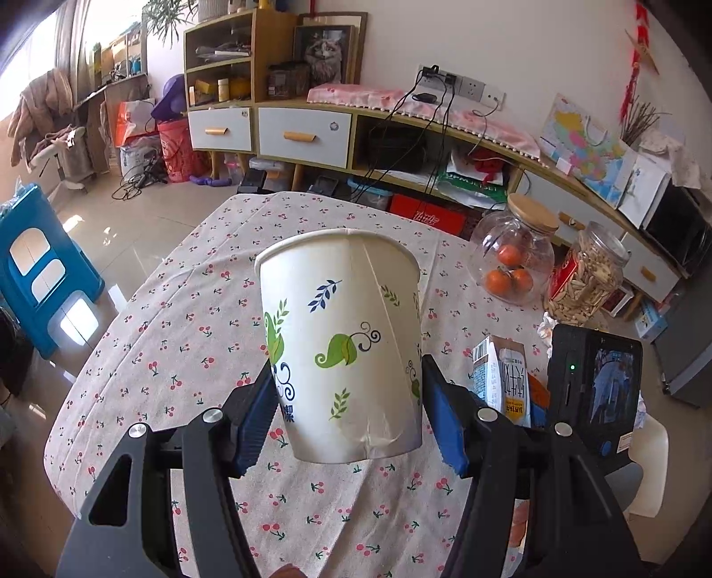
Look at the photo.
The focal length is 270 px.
[request] Need the closer of point x=446, y=376 and point x=160, y=273 to the camera.
[reply] Point x=446, y=376.
[request] Need the closer of point x=530, y=211 and point x=485, y=428 to the camera.
[reply] Point x=485, y=428.
[request] Need the closer of point x=468, y=481 and point x=297, y=325 to the camera.
[reply] Point x=297, y=325.
[request] Depth of point x=375, y=237 from the viewer, in cm?
[reply] 10.2 centimeters.
